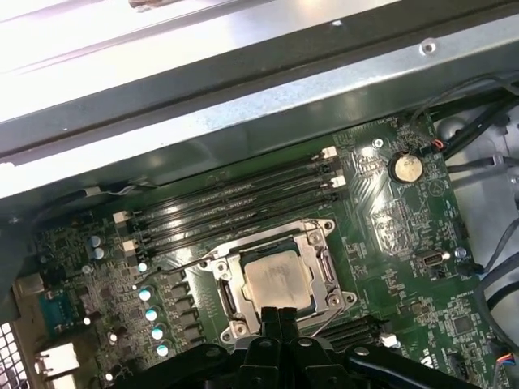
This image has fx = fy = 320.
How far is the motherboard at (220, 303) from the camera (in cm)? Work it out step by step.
True size ≈ 30.7 cm
Edge pixels: (38, 346), (468, 245)
Size in pixels = √((468 − 38)² + (346 − 245)²) = 442 px
Depth = focal length × true size / size in pixels = 320 × 30.7 / 442 = 22.2 cm
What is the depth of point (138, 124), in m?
0.083
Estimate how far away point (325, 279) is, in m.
0.227
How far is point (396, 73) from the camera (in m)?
0.084
